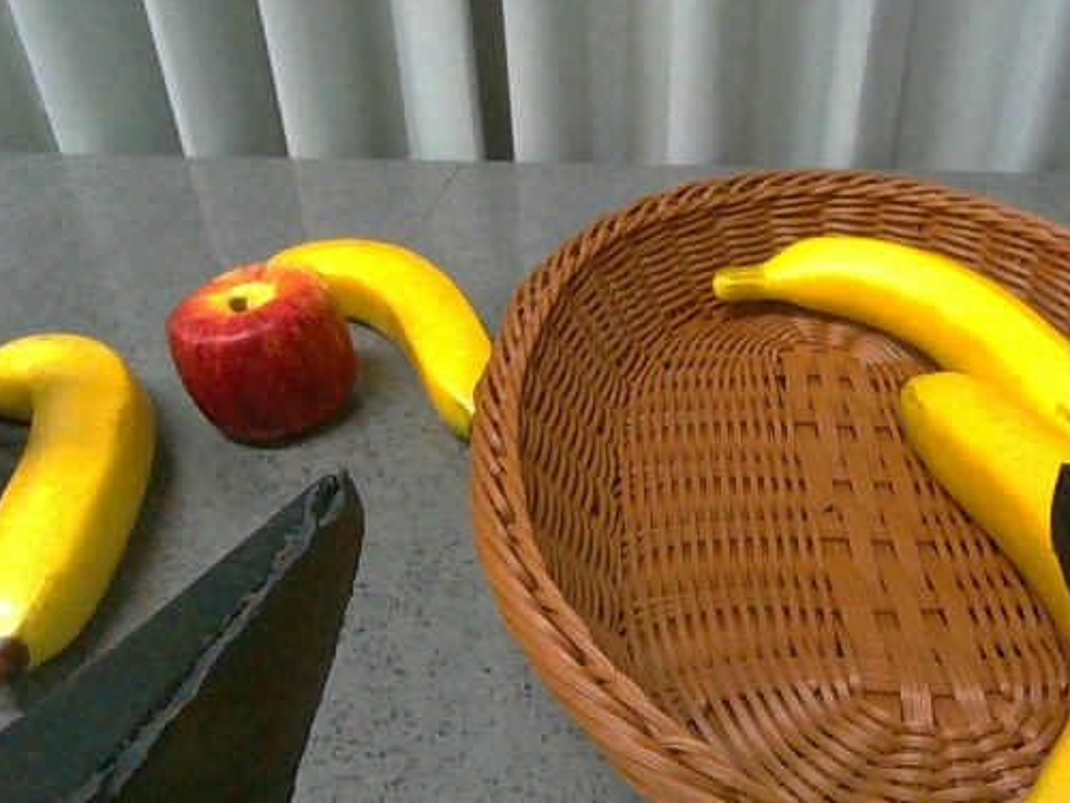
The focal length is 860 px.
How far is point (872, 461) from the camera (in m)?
0.317
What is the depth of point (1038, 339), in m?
0.321
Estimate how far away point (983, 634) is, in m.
0.249
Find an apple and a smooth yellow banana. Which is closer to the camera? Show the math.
Apple: pixel (260, 343), depth ≈ 32.2 cm
Smooth yellow banana: pixel (902, 290), depth ≈ 36.5 cm
Depths: 32.2 < 36.5
Closer: apple
